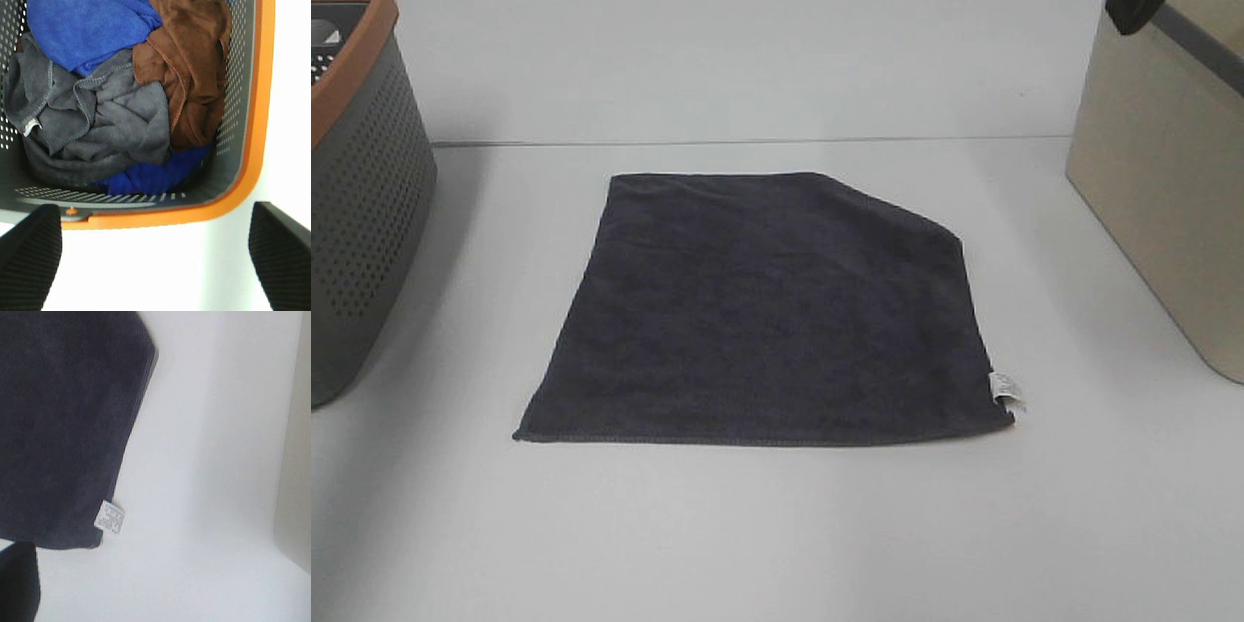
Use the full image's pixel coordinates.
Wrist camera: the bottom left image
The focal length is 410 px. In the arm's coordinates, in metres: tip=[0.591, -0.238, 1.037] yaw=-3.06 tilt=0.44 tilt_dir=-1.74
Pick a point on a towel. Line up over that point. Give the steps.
Towel: pixel (20, 405)
Spot straight below the gripper: (145, 515)
Gap right in the image ≈ -0.112 m
Gap up in the image ≈ 0.099 m
Image right, in the arm's axes = (cos(yaw), sin(yaw)) = (cos(-3.06), sin(-3.06)) = (-0.997, -0.082)
Image up, in the arm's axes = (-sin(yaw), cos(yaw)) = (0.082, -0.997)
Move = gap right × image right + gap up × image up = -0.112 × (-0.997, -0.082) + 0.099 × (0.082, -0.997) = (0.120, -0.090) m
New position = tip + move = (0.591, -0.238) + (0.120, -0.090) = (0.711, -0.328) m
Distance to move = √(0.120² + (-0.090)²) = 0.150 m
Lined up before moving (within 0.02 m)? 0.150 ≥ 0.02, so no
